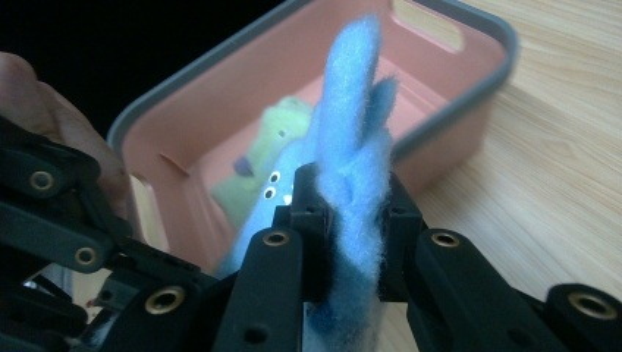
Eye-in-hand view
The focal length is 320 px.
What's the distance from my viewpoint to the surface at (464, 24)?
The camera is 21.1 centimetres from the surface at (464, 24).

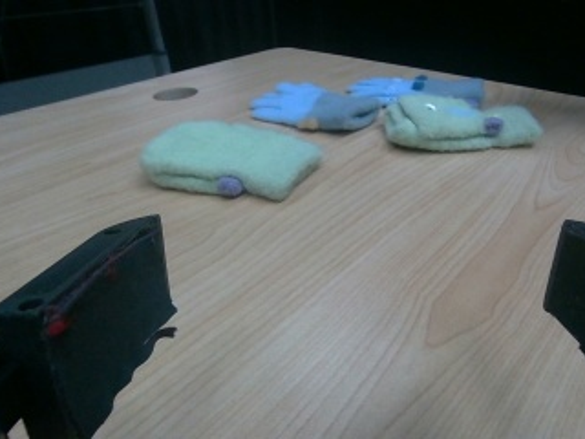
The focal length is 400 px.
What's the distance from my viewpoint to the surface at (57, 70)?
The camera is 168.8 centimetres from the surface at (57, 70).

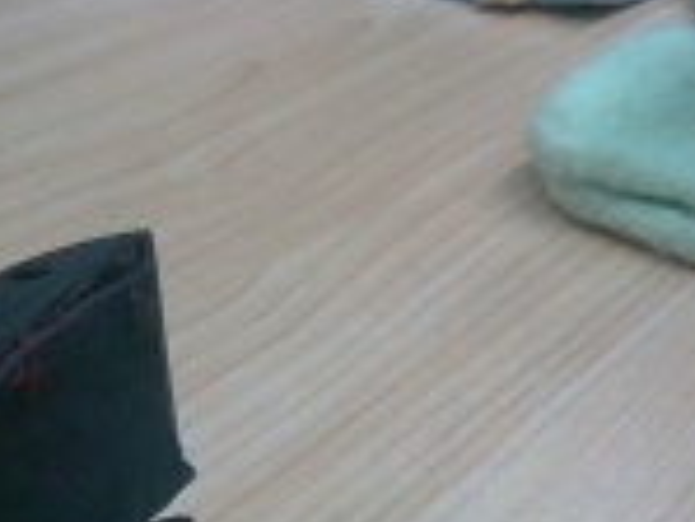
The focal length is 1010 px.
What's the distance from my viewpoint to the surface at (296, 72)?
The camera is 31.6 centimetres from the surface at (296, 72).

